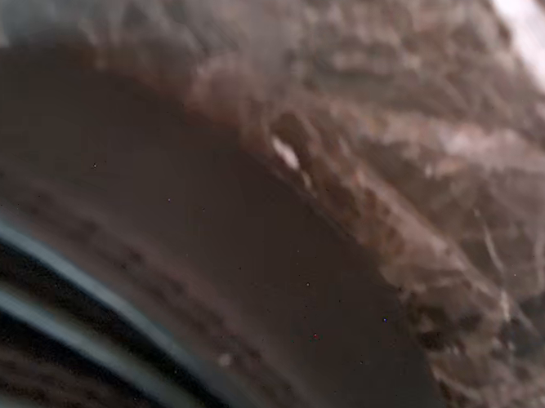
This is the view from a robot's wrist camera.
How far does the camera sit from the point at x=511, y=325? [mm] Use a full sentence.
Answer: In camera coordinates, the point at x=511, y=325 has a depth of 77 mm.
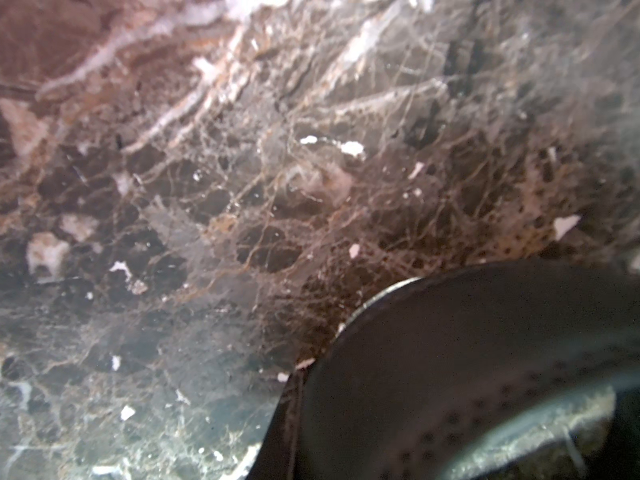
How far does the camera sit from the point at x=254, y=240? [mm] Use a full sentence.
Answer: In camera coordinates, the point at x=254, y=240 has a depth of 80 mm.
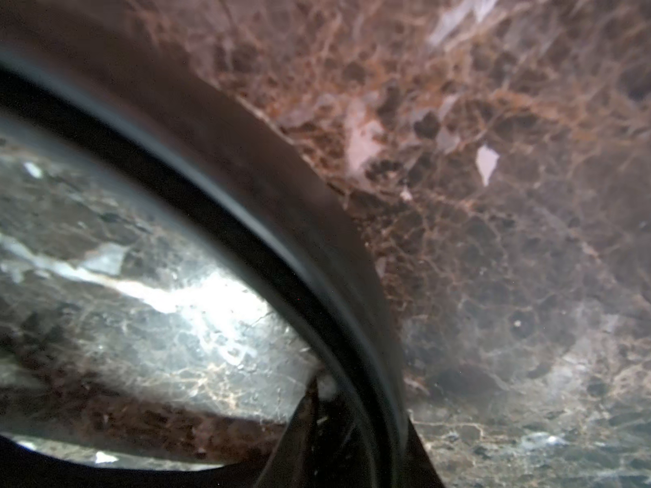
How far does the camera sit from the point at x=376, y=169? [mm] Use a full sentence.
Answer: In camera coordinates, the point at x=376, y=169 has a depth of 67 mm.
